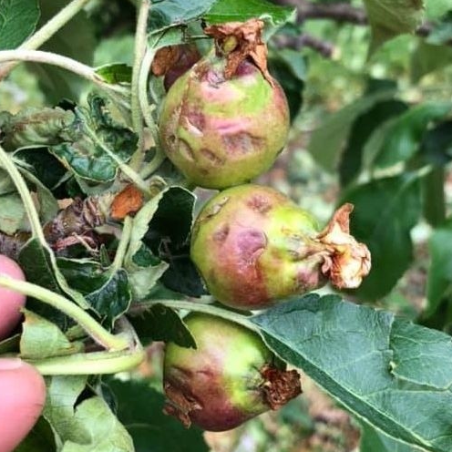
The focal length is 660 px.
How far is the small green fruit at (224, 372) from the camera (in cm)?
11.5
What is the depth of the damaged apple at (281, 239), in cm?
10.7
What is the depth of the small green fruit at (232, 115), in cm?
11.0
